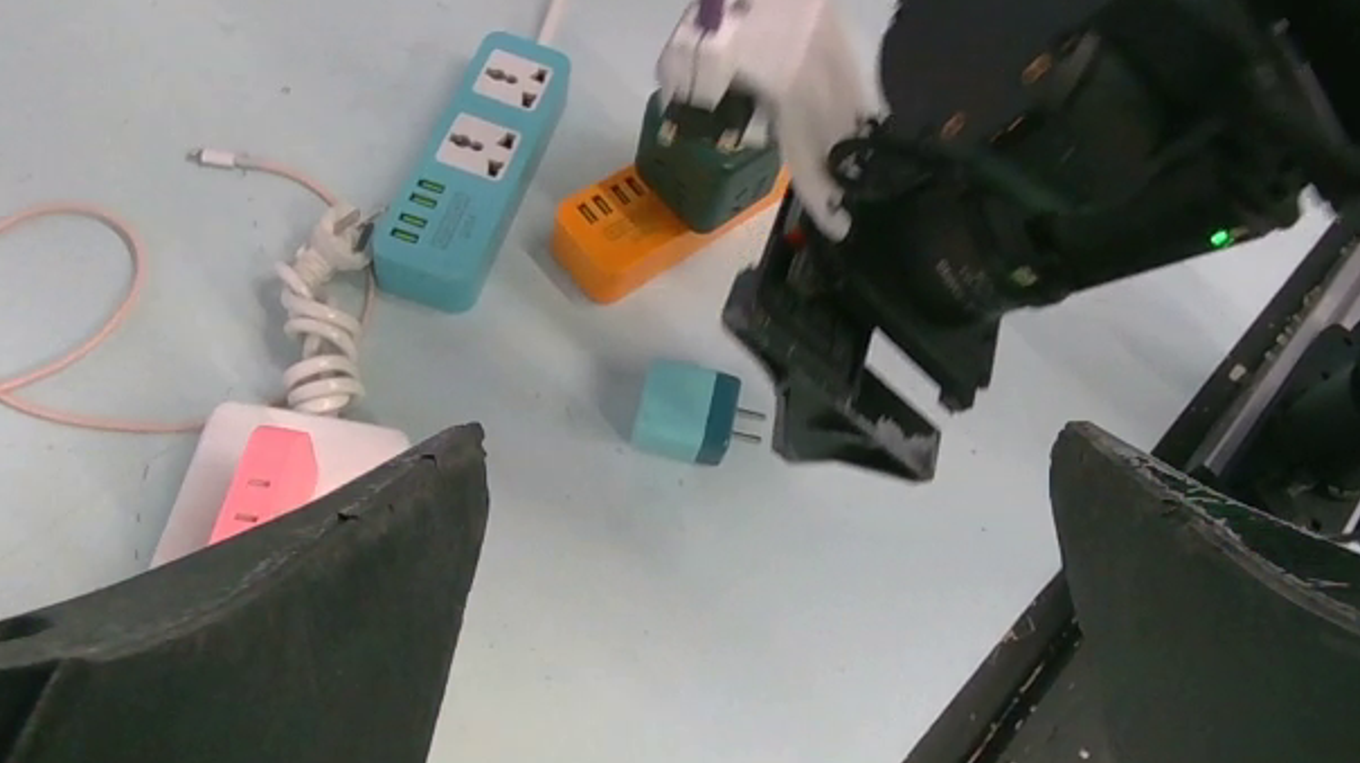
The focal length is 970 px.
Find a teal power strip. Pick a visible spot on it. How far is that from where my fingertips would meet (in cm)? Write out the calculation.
Where the fingertips would meet: at (766, 449), depth ≈ 14.9 cm
Teal power strip: at (462, 194), depth ≈ 47.0 cm
Ahead = object depth - fingertip depth = 47.0 - 14.9 = 32.1 cm
Right of the fingertips ≈ -15.1 cm
Down from the fingertips ≈ -8.2 cm
Total distance = √(ahead² + right² + down²) = √(32.1² + (-15.1)² + (-8.2)²) = 36.4 cm
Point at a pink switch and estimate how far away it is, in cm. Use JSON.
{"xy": [275, 471], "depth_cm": 32.9}
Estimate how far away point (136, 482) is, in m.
0.395
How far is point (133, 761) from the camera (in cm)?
6.7
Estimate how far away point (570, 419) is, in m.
0.461
